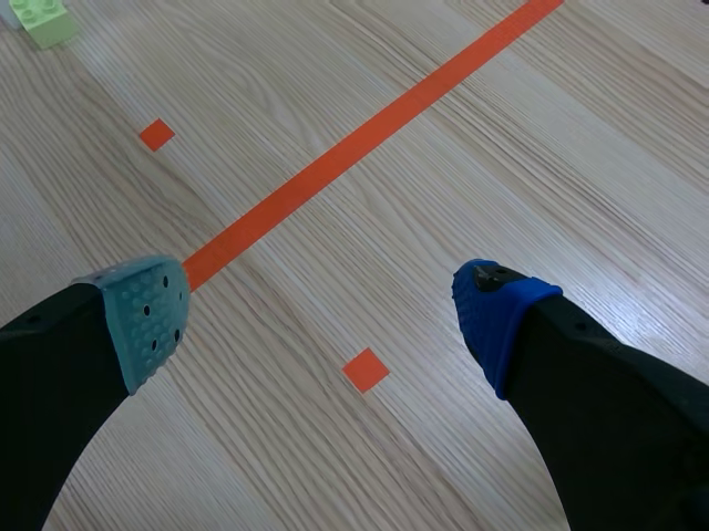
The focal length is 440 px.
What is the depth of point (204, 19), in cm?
33.9
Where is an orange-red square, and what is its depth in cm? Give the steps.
Position in the image: (366, 370)
Endpoints: (351, 382), (379, 359)
Apparent size = sqrt((379 - 351)^2 + (382 - 359)^2) = 36 px
True size ≈ 2.1 cm
Distance = focal length * true size / apparent size = 440 * 2.1 / 36 = 25.7 cm
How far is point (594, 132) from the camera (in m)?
0.30
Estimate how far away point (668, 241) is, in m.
0.28
